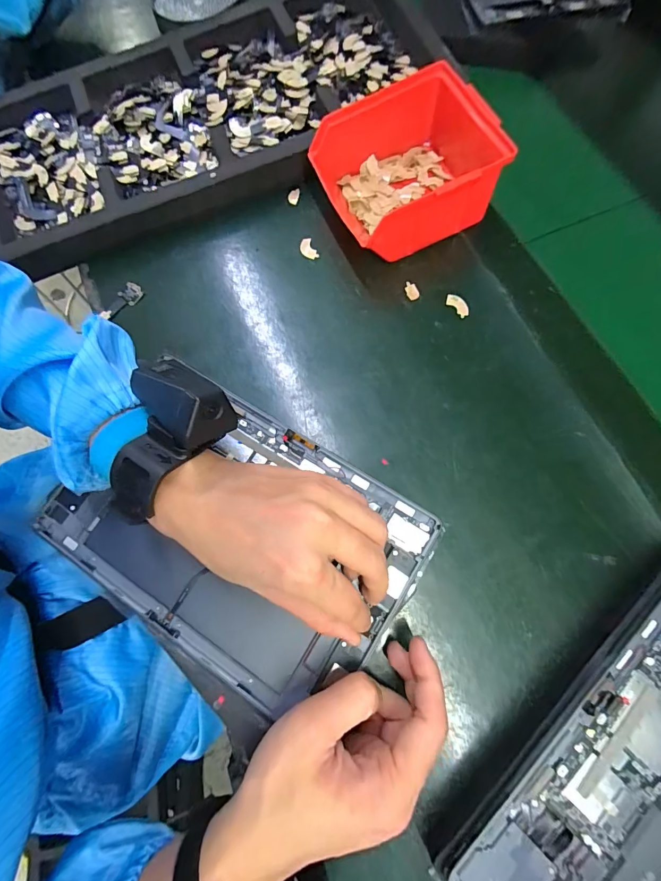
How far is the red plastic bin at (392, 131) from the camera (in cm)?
33.7
